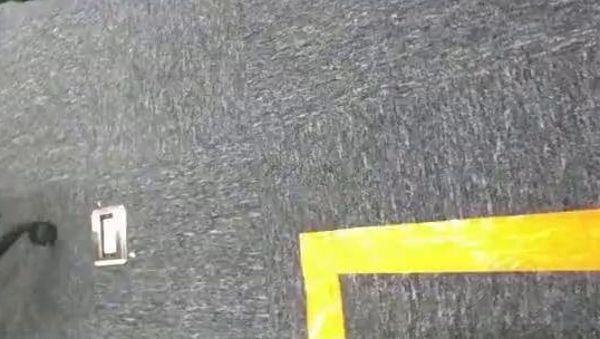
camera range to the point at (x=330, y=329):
66.2 cm
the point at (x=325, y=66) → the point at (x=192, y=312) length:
46.5 cm
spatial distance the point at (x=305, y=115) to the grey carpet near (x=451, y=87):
20.5 cm
